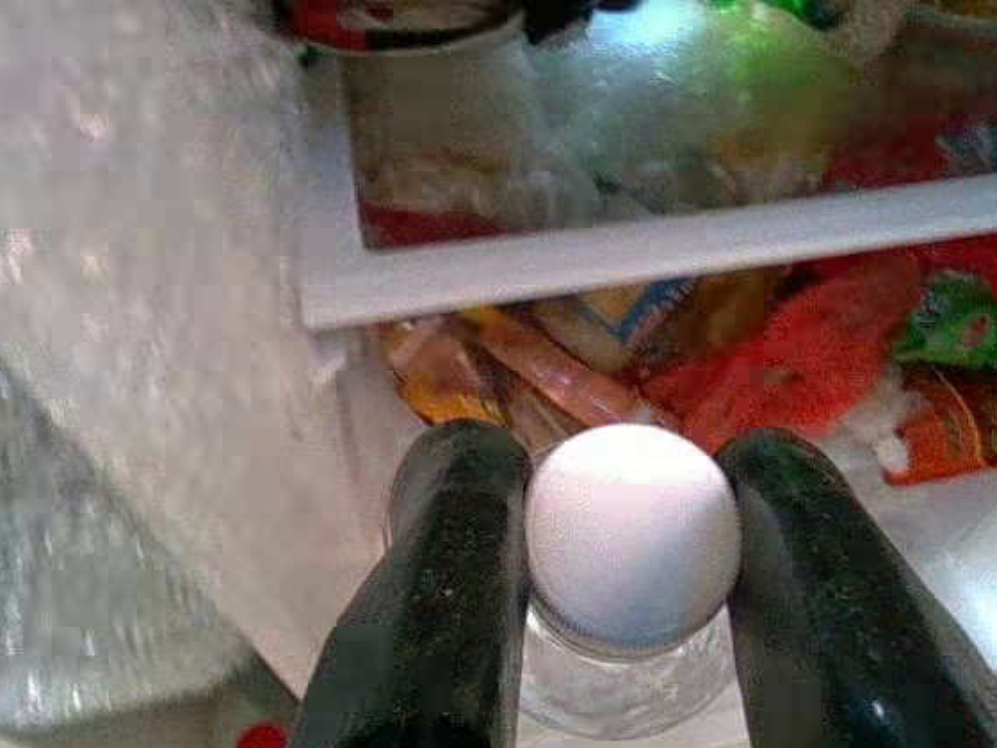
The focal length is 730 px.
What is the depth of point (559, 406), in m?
0.472
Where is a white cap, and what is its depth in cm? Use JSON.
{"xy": [632, 515], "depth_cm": 8.6}
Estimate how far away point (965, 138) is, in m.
0.479
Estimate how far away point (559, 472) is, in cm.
8.9
